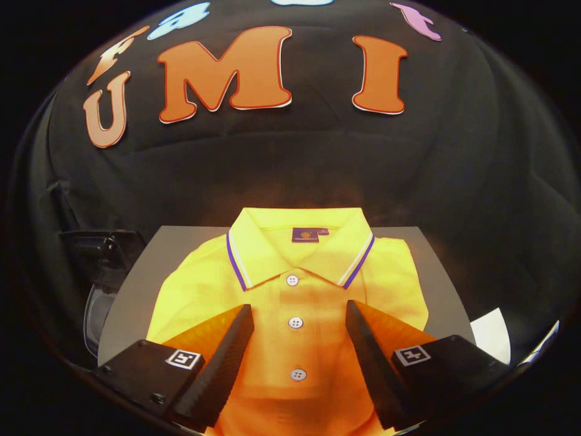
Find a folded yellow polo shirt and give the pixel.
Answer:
[294, 288]

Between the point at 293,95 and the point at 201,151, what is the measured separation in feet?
1.20

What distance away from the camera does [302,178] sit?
67.7 cm

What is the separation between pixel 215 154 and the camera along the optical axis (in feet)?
2.01

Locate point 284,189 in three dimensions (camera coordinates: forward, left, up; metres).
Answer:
(0.700, 0.020, 0.117)

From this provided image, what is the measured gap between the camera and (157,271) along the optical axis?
25.5cm

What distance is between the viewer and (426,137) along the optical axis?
22.08 inches

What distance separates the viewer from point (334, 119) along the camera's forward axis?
55.2 cm

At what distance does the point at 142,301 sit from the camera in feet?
0.67

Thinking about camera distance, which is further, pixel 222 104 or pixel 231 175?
pixel 231 175

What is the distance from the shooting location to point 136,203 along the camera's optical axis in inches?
28.37

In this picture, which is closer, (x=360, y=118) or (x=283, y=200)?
(x=360, y=118)

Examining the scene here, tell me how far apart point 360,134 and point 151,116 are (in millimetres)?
751

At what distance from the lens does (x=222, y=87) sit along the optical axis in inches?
18.22

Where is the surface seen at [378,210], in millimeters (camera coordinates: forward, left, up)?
(762, -359, 38)

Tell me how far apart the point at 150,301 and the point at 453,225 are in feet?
3.98

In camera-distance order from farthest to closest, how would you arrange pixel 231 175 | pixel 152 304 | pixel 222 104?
pixel 231 175, pixel 222 104, pixel 152 304

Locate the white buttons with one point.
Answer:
[295,322]

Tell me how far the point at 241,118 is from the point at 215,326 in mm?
625
